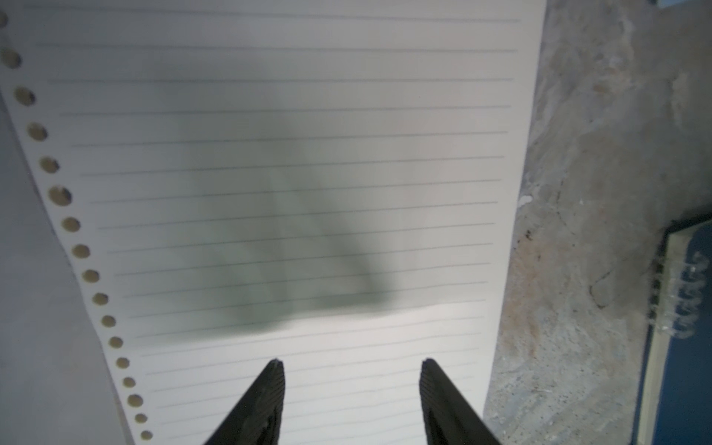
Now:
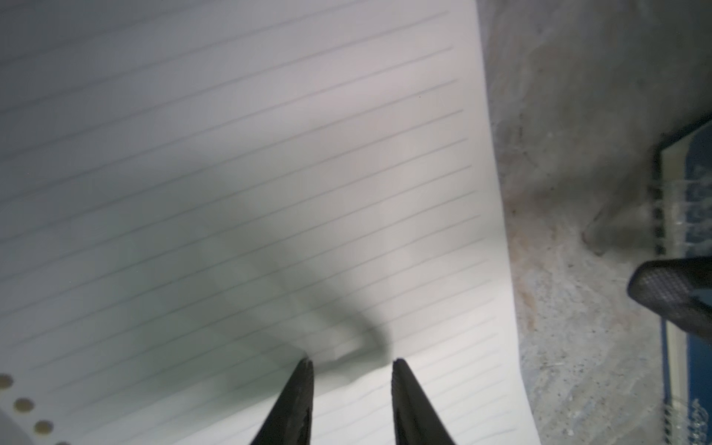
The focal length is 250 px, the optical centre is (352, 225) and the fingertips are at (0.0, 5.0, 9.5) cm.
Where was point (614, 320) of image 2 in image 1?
[601, 365]
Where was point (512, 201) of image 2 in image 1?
[539, 248]
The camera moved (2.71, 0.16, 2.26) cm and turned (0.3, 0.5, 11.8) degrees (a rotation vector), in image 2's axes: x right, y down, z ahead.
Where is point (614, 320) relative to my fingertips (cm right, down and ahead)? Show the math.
Same point in image 1: (601, 365)
Lens distortion: small
Without the rotation = (601, 365) rotated by (-0.3, -0.5, -11.8) degrees = (621, 312)
Disparity in y = 312 − 320 = -8 px, too small to triangulate
Estimated depth ≈ 13.0 cm
Right of the camera ≈ 13.7 cm
Down from the camera ≈ 4.7 cm
Offset = (right, down, depth) − fingertips = (13.7, 4.7, 13.0) − (0.0, 5.0, 9.5) = (13.7, -0.3, 3.5) cm
If I closed now, would that point be between the fingertips? no
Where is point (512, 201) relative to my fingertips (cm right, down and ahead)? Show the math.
Same point in image 1: (539, 248)
Lens distortion: small
Without the rotation = (539, 248) rotated by (-0.3, -0.5, -11.8) degrees = (537, 211)
Disparity in x = 537 − 512 = 25 px
Pixels from centre = 537 − 352 = 185 px
Depth = (focal length × move right − pixels from centre × move ahead) ÷ disparity = (250 × 2.71 − 185 × 2.26) ÷ 25 = (677.5 − 418.1) ÷ 25 = 259.4 ÷ 25 = 10.4 cm
Right of the camera = (x − centre x) × depth ÷ focal length = (512 − 352) × 10.4 ÷ 250 = 6.7 cm
Down from the camera = (y − centre y) × depth ÷ focal length = (201 − 225) × 10.4 ÷ 250 = -1.0 cm
Offset = (right, down, depth) − fingertips = (6.7, -1.0, 10.4) − (0.0, 5.0, 9.5) = (6.7, -6.0, 0.9) cm
If I closed now, would that point be between the fingertips? no
